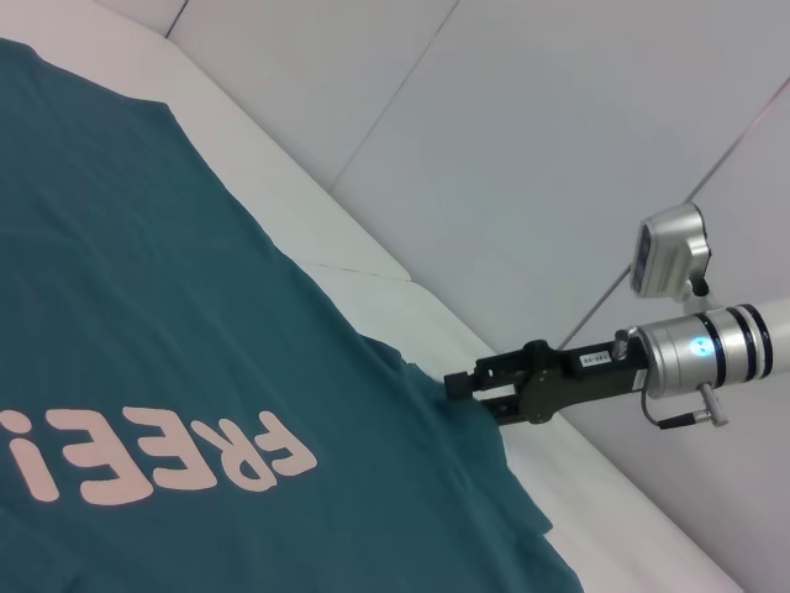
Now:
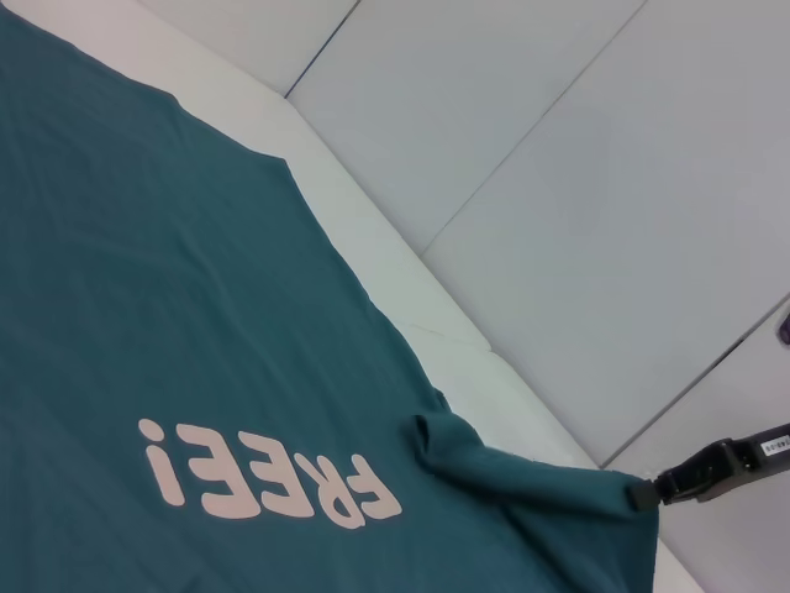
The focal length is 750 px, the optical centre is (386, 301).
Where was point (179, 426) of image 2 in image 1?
[50, 413]
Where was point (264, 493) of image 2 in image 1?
[157, 470]
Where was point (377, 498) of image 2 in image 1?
[289, 454]
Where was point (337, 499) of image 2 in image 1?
[244, 462]
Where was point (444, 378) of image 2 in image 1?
[362, 316]
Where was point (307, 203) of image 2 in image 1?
[198, 149]
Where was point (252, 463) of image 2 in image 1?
[141, 440]
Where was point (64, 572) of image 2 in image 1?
out of view
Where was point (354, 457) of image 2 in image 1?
[262, 414]
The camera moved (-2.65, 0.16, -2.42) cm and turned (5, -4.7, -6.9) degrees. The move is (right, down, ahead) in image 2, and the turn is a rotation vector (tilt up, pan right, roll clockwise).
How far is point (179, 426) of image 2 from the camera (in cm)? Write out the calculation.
In image 1: (50, 413)
Lens distortion: small
Corrected for the turn = (50, 413) rotated by (-5, 4.7, 6.9) degrees = (103, 439)
Parallax in x = 103 - 179 = -76 px
Pixels from centre = 103 - 386 = -283 px
Depth = (focal length · move right - pixels from centre · move ahead) / parallax = (750 · (-2.65) - (-283) · (-2.42)) / (-76) = (-1987.5 - 684.86) / (-76) = -2672.36 / (-76) = 35.2 cm
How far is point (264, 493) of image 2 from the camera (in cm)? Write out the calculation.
In image 1: (157, 470)
Lens distortion: small
Corrected for the turn = (157, 470) rotated by (-5, 4.7, 6.9) degrees = (196, 510)
Parallax in x = 196 - 264 = -68 px
Pixels from centre = 196 - 386 = -190 px
Depth = (focal length · move right - pixels from centre · move ahead) / parallax = (750 · (-2.65) - (-190) · (-2.42)) / (-68) = (-1987.5 - 459.8) / (-68) = -2447.3 / (-68) = 36.0 cm
